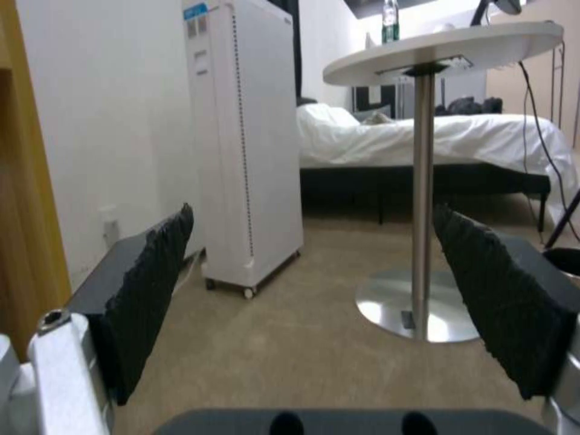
farther from lens, the spot at [252, 93] or the spot at [298, 347]:
the spot at [252, 93]
the spot at [329, 289] depth from viewpoint:
1.43 metres
farther one between the spot at [403, 169] and the spot at [269, 315]:
the spot at [403, 169]
range to the spot at [20, 95]:
0.52 metres
Euclidean the spot at [396, 367]–the spot at [252, 93]:
1.00 metres
depth of the spot at [396, 367]:
0.93 metres
